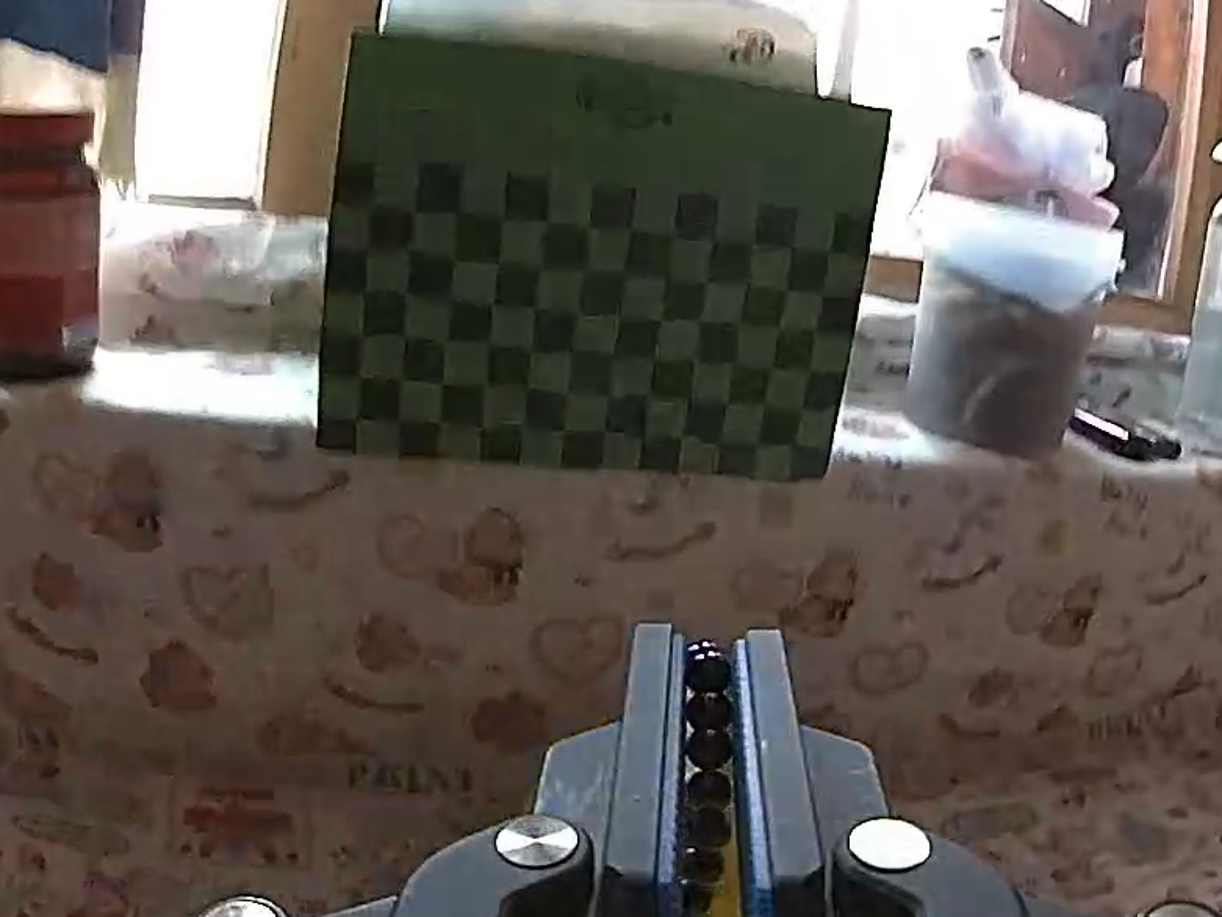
Prompt: i wonder if the green checkered box at (582,262) is wider than 30 centimetres
Reply YES or NO.
Response: NO

Prompt: camera to the green checkered box at (582,262) distance pls
[cm] A rough figure will do. Say it as you would aloud.
Response: Twenty-nine centimetres

Prompt: Could you tell me how far apart the brown pill bottle at (35,197) and the green checkered box at (582,262) really are in cm? A rough figure will do. Say it as you would aloud.
Response: Twenty-one centimetres

